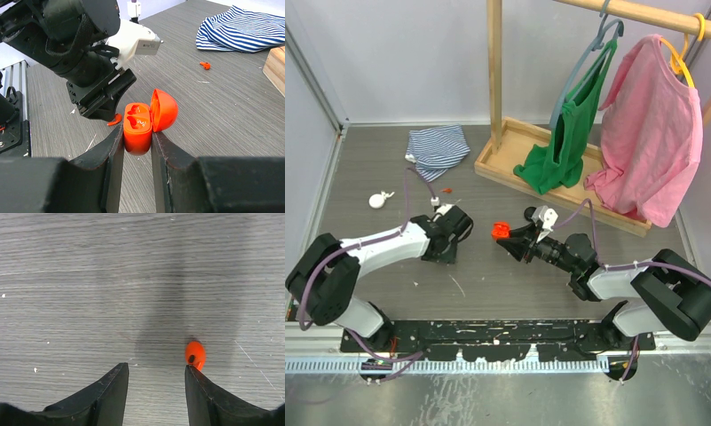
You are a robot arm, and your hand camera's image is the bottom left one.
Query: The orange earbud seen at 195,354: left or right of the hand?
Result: Right
